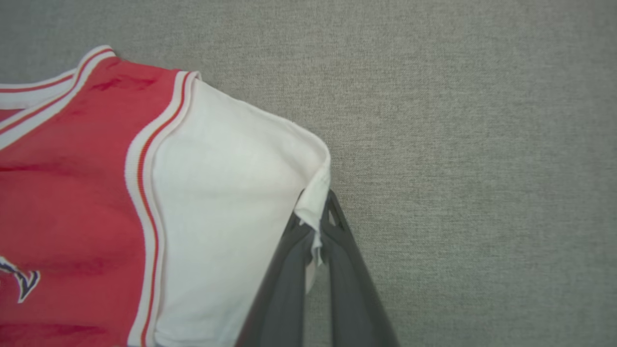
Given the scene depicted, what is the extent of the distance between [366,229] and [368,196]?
0.018 metres

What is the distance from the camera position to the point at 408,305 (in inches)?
4.88

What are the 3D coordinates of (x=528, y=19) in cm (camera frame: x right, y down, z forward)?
(13.6, -9.5, 13.7)

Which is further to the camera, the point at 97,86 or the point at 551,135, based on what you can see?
the point at 97,86

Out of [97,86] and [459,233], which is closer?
[459,233]

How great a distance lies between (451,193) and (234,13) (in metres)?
0.176

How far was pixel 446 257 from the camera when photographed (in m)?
0.124

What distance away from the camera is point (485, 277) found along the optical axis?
12.1 cm

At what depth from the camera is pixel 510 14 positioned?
13.9cm

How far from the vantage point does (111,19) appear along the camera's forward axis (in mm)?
167

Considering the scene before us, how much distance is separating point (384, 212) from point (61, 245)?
19.0 cm

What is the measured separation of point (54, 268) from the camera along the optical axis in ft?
0.442

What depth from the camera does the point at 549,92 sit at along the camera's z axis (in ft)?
0.424

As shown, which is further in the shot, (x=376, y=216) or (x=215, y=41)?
(x=215, y=41)

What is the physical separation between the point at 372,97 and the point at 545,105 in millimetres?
98

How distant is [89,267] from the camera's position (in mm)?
132

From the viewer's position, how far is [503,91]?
0.131 meters

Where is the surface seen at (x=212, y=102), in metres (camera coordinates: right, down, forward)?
(-0.056, -0.041, 0.138)

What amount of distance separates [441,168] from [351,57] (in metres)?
0.083

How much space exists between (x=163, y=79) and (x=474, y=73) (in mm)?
188

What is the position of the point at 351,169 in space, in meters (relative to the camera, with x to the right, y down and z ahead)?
(0.024, -0.001, 0.133)
